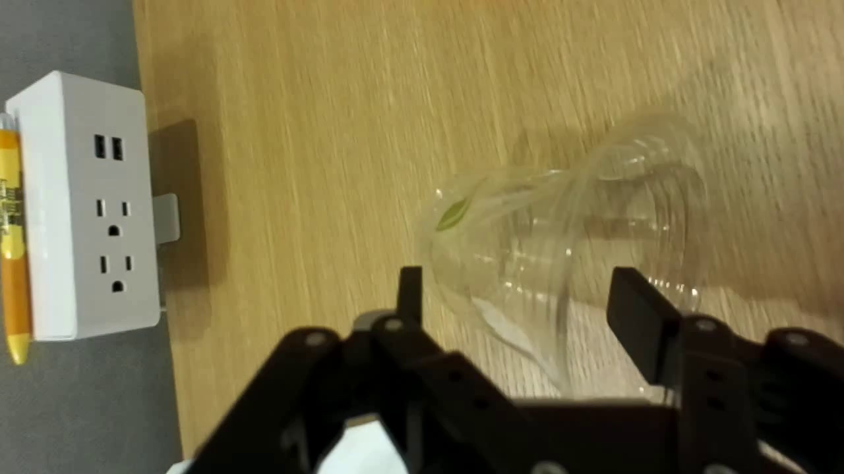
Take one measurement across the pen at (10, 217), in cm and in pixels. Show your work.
True span ≈ 14.4 cm
Edge pixels: (4, 113), (19, 364)
Span in pixels = sqrt((19 - 4)^2 + (364 - 113)^2) = 251 px
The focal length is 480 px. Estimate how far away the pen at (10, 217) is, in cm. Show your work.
Depth = focal length * true span / span in pixels = 480 * 14.4 / 251 = 27.5 cm
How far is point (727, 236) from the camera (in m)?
0.172
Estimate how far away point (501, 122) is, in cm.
21.9
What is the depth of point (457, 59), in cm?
23.1
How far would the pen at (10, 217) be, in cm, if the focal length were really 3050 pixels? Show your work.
Depth = focal length * true span / span in pixels = 3050 * 14.4 / 251 = 175.0 cm
